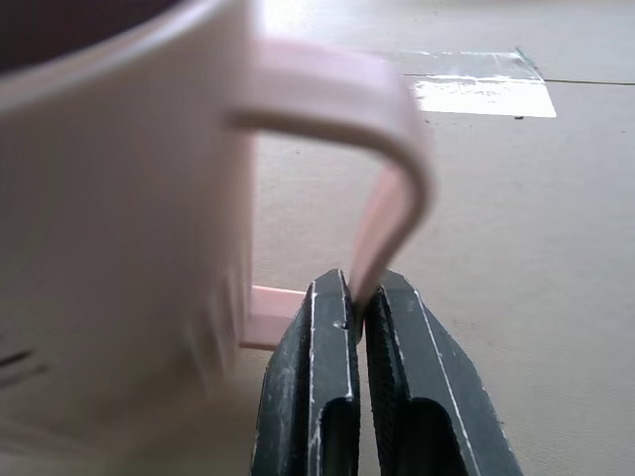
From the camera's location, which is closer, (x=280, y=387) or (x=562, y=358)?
(x=280, y=387)

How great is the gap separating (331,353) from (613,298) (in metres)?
0.113

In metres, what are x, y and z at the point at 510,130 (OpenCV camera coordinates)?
(0.099, -0.053, 0.193)

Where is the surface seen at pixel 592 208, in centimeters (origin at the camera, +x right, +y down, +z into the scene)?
(11.3, -1.2, 15.5)

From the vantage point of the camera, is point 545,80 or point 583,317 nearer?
point 583,317

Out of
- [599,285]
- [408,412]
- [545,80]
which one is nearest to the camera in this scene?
[408,412]

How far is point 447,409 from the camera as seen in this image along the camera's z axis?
59 millimetres

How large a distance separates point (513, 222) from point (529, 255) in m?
0.017

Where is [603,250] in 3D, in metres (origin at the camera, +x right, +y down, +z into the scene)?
(0.106, 0.005, 0.140)

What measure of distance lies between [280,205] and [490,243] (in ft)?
0.267

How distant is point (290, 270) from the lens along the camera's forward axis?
0.457ft

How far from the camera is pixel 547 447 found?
0.328 ft

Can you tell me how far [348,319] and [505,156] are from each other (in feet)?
0.484

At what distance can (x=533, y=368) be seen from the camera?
0.114 meters

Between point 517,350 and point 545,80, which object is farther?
point 545,80

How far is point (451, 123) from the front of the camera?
0.200 metres

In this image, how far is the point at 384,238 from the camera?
7.7 cm

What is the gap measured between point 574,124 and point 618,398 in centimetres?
14.0

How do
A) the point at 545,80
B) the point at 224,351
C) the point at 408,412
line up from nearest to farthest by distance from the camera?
1. the point at 408,412
2. the point at 224,351
3. the point at 545,80

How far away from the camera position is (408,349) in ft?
0.218

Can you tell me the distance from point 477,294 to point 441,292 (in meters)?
0.012

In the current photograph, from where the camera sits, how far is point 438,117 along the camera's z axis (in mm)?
207

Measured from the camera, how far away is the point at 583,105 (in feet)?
0.656
